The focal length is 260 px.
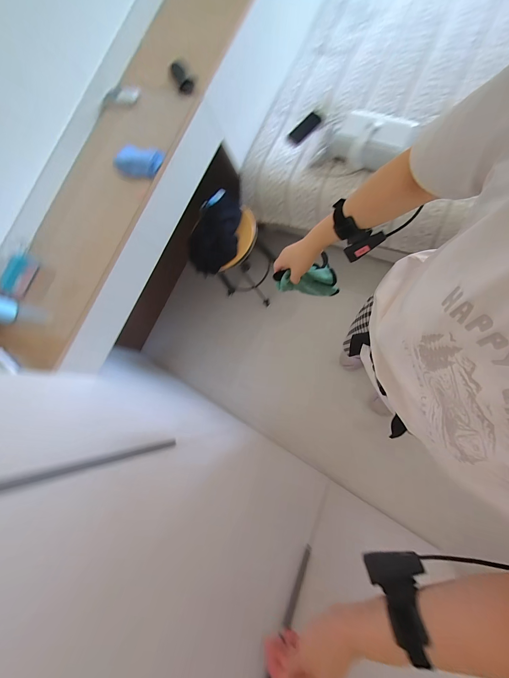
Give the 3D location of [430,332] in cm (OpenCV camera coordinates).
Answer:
(16.6, -0.6, 25.0)

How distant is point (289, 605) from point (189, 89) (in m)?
1.389

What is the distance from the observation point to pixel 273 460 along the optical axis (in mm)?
1124

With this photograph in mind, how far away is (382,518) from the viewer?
3.296ft

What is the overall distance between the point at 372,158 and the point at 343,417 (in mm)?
1024

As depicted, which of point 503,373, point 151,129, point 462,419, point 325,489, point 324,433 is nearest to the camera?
point 503,373

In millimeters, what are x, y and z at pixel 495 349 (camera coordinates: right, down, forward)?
(182, 8, 200)

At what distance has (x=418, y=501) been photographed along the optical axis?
1.005 meters

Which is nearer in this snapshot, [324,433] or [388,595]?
[388,595]

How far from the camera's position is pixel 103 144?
1.027 m

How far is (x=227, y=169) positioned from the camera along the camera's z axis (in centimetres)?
106.9

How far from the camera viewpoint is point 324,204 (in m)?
1.024

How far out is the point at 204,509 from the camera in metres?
0.728

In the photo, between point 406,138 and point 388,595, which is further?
point 406,138

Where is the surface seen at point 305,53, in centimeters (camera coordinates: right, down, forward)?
(19.8, -110.7, 102.6)

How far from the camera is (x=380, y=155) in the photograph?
89.7 centimetres

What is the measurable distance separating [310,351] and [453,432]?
3.435ft

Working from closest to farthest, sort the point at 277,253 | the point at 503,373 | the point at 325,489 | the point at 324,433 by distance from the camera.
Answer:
the point at 503,373 < the point at 325,489 < the point at 324,433 < the point at 277,253

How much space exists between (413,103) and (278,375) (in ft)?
3.748

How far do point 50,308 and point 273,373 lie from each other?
3.162 ft

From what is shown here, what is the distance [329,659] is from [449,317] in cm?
41.2

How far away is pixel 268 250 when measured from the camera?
53.04 inches
